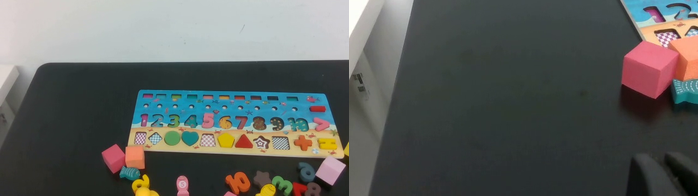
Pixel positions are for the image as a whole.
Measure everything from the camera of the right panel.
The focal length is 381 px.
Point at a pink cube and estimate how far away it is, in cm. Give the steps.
Pixel: (649, 69)
Edges: (623, 60), (673, 78)
Size in the image = √((673 − 623)² + (78 − 60)²) = 53 px
Physical size ≈ 5.0 cm
Depth = focal length × physical size / size in the image = 381 × 5.0 / 53 = 35.9 cm
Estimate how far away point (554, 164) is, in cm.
31.7
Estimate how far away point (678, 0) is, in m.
0.49
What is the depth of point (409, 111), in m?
0.39
